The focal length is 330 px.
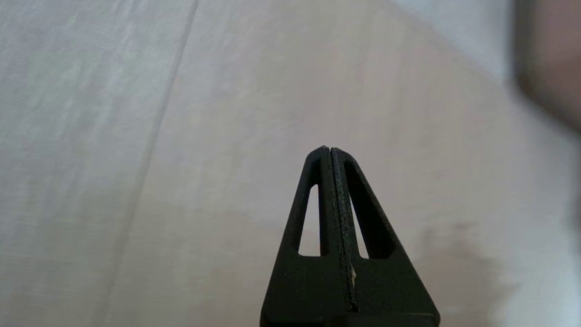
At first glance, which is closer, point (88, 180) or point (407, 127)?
point (88, 180)

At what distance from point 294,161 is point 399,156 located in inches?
5.47

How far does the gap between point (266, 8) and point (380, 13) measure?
0.150 metres

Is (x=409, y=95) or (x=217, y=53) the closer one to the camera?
(x=217, y=53)

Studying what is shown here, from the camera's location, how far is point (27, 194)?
0.204 meters

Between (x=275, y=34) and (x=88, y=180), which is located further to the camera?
(x=275, y=34)

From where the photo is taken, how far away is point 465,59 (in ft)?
1.510

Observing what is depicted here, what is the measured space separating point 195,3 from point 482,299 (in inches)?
18.94

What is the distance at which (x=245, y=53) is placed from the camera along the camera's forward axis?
293 mm

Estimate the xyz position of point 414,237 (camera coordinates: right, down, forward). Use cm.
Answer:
(14.1, 8.5, 36.6)

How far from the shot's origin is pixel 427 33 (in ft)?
1.389

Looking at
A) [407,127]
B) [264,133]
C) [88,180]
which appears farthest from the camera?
[407,127]

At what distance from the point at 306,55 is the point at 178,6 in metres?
0.123

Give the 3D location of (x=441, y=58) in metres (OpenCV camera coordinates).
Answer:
(0.200, -0.140, 0.432)

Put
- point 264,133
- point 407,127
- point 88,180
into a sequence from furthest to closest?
1. point 407,127
2. point 264,133
3. point 88,180

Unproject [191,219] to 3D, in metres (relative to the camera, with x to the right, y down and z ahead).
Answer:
(-0.076, 0.043, 0.252)

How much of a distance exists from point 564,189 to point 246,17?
609 mm

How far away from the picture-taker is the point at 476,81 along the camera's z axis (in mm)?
467

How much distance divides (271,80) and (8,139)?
0.193m

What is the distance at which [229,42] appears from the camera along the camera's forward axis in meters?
0.287

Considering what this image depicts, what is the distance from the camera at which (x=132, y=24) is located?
0.243 meters

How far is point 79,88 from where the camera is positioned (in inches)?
8.79

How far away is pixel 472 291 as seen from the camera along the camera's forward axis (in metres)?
0.413
